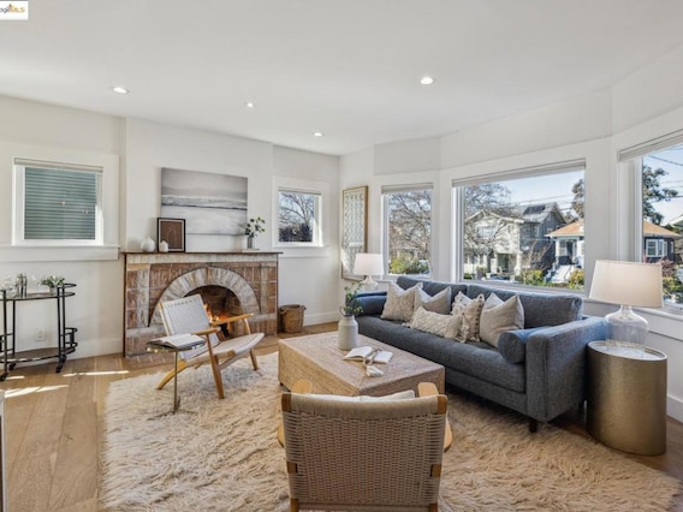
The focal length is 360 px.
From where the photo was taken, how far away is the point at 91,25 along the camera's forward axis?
8.06 feet

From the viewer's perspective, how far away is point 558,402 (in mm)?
2385

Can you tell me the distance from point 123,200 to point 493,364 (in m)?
4.28

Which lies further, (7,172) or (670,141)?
(7,172)

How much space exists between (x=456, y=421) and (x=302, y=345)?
1.33 meters

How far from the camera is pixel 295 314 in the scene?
524cm

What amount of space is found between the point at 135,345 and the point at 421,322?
3.22 meters

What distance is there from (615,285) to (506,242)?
1.86 metres

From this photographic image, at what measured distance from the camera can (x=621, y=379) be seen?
7.34ft

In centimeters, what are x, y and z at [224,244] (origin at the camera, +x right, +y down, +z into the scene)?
(-157, -15, 493)

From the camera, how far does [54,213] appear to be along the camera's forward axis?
4065 mm

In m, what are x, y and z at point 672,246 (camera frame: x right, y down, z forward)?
(2.65, -0.07, 2.81)

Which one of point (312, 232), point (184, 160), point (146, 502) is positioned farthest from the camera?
point (312, 232)

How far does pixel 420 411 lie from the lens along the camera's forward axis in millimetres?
1181

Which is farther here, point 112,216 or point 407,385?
point 112,216

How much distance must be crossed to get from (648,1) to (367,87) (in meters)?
2.01

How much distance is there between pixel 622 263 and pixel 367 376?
1877 millimetres

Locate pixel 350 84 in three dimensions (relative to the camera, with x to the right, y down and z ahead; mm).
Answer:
(85, -1549, 3268)

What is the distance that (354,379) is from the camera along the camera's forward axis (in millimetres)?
2352

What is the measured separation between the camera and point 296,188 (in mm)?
5605

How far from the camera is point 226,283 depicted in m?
4.76

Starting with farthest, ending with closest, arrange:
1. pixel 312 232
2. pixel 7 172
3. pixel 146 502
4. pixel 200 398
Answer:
1. pixel 312 232
2. pixel 7 172
3. pixel 200 398
4. pixel 146 502
